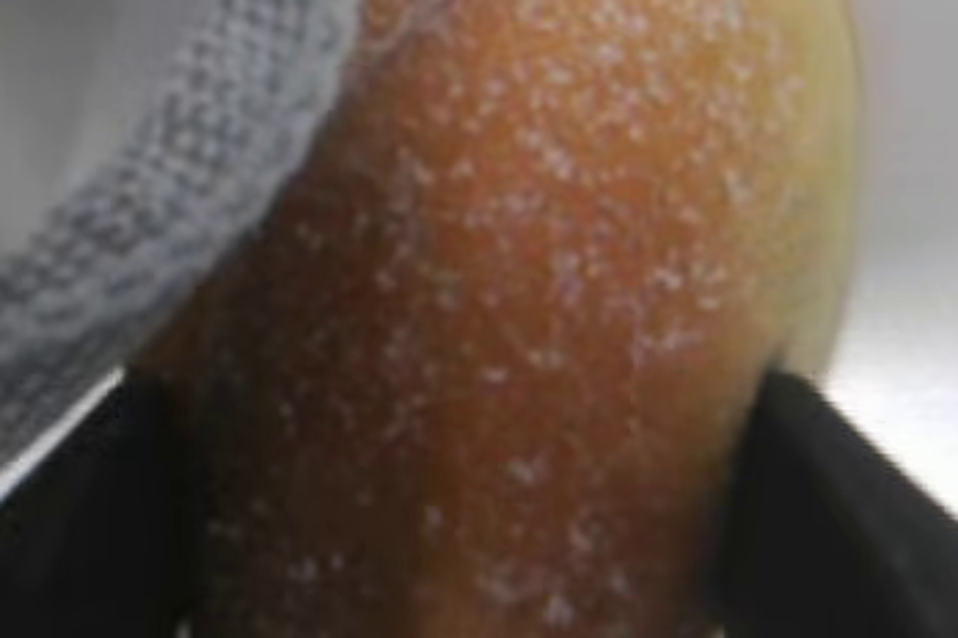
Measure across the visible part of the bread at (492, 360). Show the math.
True size: about 4.2 cm
Opposite edges: (228, 273), (732, 440)
Size in the image = sqrt((732 - 228)^2 + (440 - 273)^2) = 531 px
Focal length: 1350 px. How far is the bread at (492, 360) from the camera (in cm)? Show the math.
Distance from the camera = focal length * true size / size in the image = 1350 * 4.2 / 531 = 10.7 cm
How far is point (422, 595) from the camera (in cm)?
10.1
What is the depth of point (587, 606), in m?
0.102
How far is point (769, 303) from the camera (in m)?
0.112
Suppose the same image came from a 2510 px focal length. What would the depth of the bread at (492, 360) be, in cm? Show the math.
Distance from the camera = focal length * true size / size in the image = 2510 * 4.2 / 531 = 19.9 cm
